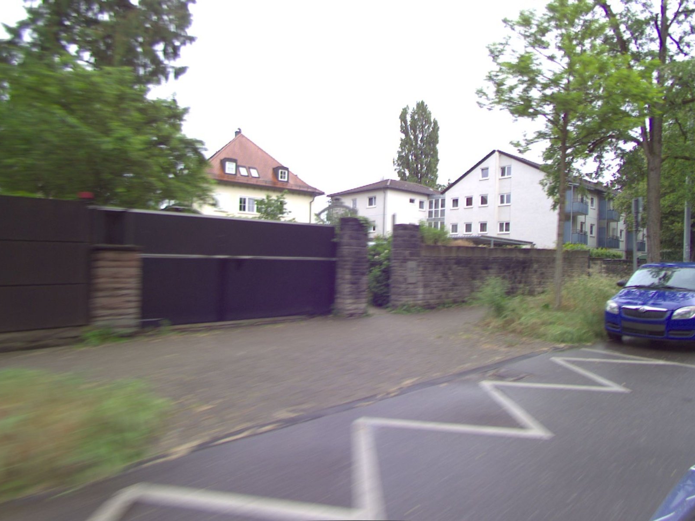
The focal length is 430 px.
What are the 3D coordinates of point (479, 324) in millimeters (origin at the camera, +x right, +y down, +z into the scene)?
(2837, 1318, 9189)

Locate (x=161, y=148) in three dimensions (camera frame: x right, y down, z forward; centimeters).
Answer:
(-456, -264, 1066)

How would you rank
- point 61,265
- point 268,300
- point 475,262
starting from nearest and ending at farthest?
point 61,265
point 268,300
point 475,262

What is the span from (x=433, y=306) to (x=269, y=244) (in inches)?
197

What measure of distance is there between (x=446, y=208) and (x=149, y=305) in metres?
44.2

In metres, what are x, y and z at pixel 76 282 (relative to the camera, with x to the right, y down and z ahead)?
(-4.07, 0.32, 6.61)

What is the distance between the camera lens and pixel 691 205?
26136mm

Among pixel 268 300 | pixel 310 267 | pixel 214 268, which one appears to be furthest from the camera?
pixel 310 267

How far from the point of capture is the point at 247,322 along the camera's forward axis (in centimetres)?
886

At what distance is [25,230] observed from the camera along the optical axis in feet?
20.4

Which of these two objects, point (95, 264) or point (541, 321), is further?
point (541, 321)

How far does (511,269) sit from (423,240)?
13.2ft

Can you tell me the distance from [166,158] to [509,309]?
893 centimetres

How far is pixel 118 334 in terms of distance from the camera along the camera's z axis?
6.98 meters

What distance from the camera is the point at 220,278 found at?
333 inches

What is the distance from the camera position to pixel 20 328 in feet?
20.3

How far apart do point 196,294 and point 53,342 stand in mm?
2380

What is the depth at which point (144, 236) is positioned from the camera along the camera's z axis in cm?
762

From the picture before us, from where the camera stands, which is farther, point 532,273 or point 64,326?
point 532,273

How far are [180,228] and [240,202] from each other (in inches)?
1313

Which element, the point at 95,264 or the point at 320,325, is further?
the point at 320,325

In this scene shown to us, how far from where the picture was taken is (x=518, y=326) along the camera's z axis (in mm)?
8487

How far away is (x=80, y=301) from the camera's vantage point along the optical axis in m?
6.62
